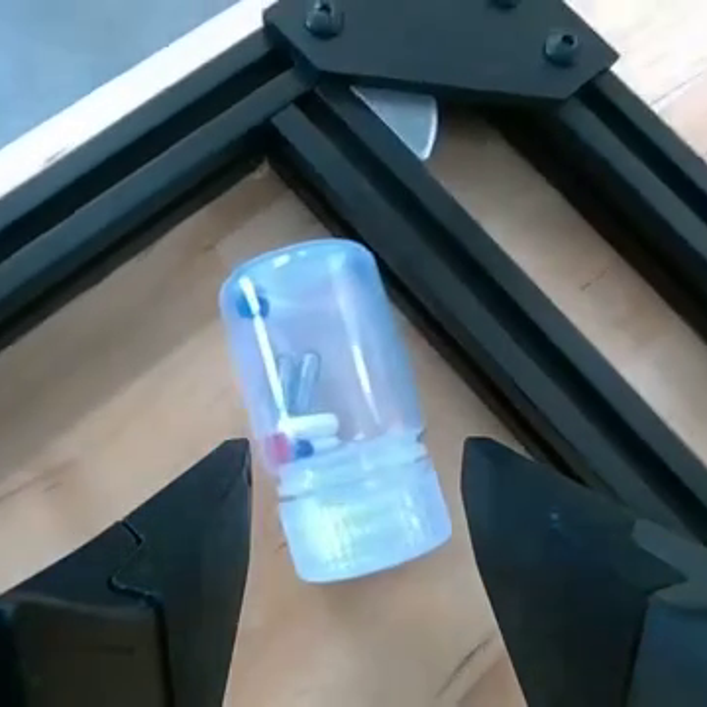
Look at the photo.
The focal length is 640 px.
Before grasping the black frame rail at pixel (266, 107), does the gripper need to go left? yep
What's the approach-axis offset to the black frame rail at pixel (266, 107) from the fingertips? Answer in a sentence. Looking down the gripper's axis, the fingertips are behind the black frame rail at pixel (266, 107) by 0.059 m.
